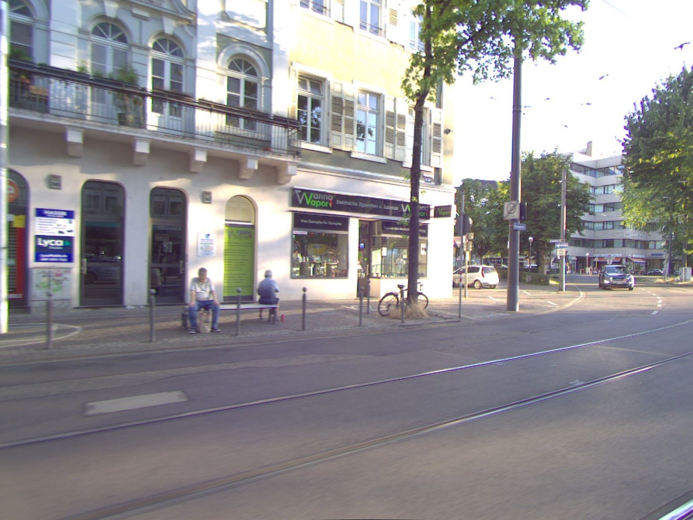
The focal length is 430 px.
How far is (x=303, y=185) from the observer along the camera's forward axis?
47.5 ft

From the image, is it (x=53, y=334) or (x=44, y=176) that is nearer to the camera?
(x=53, y=334)

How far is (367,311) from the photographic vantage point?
12311 millimetres

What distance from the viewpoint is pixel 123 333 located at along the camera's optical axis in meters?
8.55

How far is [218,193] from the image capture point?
13261 mm

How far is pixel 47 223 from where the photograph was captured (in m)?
11.2

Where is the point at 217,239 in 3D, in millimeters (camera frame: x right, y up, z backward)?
(-3907, 592, -13286)

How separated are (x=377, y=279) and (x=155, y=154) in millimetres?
8447

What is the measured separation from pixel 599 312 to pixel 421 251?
6817 mm

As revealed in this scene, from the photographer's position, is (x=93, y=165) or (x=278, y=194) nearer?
(x=93, y=165)

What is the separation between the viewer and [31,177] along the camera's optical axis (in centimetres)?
1101

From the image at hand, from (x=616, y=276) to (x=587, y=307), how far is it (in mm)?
16880

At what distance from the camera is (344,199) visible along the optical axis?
50.5 feet

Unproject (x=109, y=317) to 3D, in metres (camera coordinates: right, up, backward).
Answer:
(-5.41, -1.27, -10.11)

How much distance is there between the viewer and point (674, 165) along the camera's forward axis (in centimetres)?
3813

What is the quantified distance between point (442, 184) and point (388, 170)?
2.77 metres

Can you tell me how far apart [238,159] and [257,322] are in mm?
5569

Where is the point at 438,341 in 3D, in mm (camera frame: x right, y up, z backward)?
(1837, -1541, -8335)

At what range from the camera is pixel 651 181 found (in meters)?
39.0

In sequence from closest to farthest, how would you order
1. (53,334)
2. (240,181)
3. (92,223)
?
(53,334) → (92,223) → (240,181)

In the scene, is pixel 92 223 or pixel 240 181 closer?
pixel 92 223

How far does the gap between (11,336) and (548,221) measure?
35399 mm

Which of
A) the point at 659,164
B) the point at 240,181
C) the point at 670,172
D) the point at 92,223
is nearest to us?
the point at 92,223
